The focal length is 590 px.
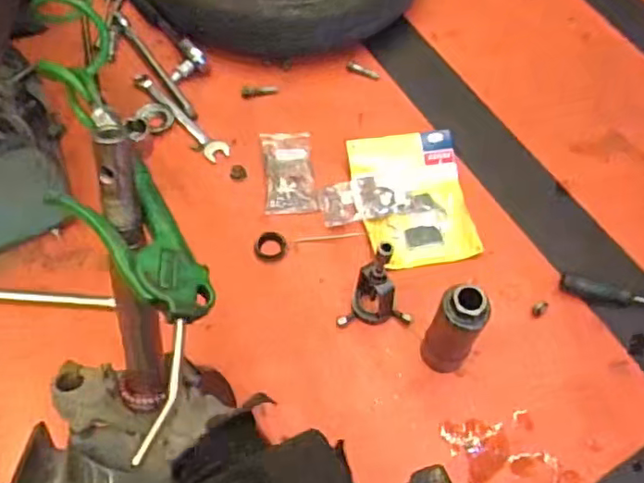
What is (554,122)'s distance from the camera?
3.945ft

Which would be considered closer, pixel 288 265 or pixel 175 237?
pixel 175 237

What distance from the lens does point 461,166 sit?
0.86 meters

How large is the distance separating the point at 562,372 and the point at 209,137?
58.9 cm

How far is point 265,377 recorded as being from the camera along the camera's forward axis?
707 mm

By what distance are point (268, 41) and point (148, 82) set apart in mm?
199

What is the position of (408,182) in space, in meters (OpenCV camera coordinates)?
(0.121, -0.082, 0.817)

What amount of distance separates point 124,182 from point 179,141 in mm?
480

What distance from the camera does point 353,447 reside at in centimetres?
64.8

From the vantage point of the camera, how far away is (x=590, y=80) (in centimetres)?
112.0

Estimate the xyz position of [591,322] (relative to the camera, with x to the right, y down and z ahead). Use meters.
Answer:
(0.340, 0.102, 0.728)

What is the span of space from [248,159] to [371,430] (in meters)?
0.41

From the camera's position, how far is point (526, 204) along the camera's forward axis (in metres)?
0.90

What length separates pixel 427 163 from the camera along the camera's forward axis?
854 millimetres

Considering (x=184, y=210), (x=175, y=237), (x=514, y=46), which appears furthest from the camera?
(x=514, y=46)

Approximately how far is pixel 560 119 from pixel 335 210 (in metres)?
0.64

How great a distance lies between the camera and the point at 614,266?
78.0 cm

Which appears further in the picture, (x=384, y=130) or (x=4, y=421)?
(x=384, y=130)

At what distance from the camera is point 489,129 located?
3.083ft

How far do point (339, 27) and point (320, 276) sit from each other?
16.46 inches

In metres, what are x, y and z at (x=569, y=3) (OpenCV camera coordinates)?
(0.494, -0.476, 1.156)

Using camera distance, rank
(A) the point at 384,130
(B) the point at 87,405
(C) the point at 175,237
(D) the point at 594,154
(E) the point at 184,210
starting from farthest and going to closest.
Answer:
(D) the point at 594,154, (A) the point at 384,130, (E) the point at 184,210, (B) the point at 87,405, (C) the point at 175,237

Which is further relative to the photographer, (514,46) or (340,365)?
(514,46)
